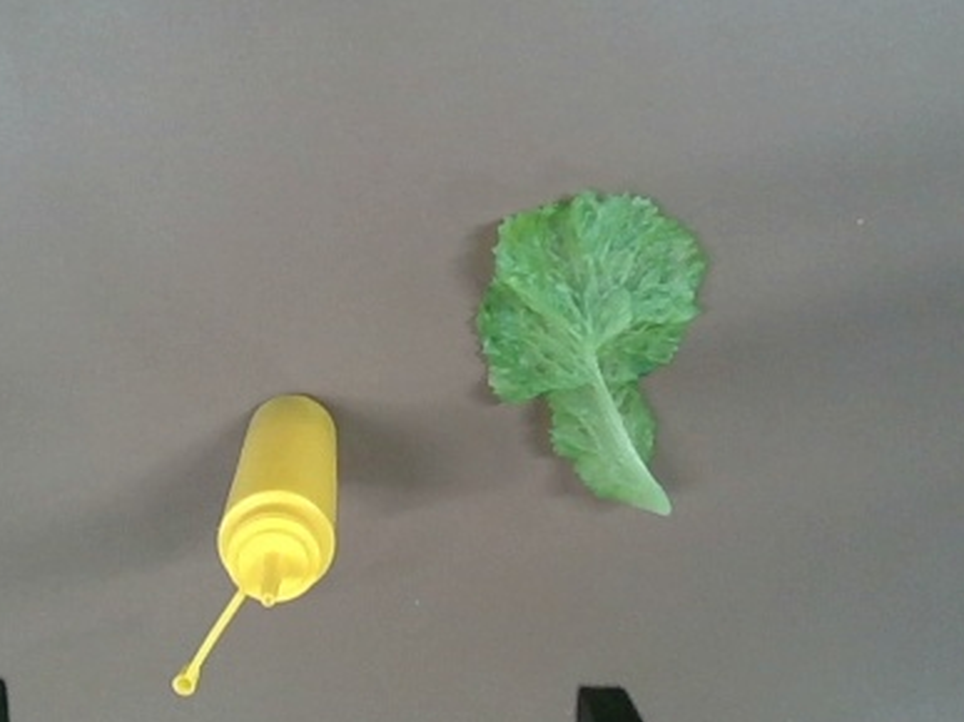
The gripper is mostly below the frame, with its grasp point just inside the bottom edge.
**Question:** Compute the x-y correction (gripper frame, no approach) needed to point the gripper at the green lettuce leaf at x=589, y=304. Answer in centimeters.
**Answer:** right 13 centimeters, then up 5 centimeters

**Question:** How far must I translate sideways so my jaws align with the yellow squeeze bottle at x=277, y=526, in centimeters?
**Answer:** left 2 centimeters

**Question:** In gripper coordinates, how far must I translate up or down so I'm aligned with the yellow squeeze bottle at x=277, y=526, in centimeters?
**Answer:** down 3 centimeters

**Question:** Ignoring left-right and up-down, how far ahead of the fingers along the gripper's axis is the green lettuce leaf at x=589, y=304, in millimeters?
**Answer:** 328 millimeters

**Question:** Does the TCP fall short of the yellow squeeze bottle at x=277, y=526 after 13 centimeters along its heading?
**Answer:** yes

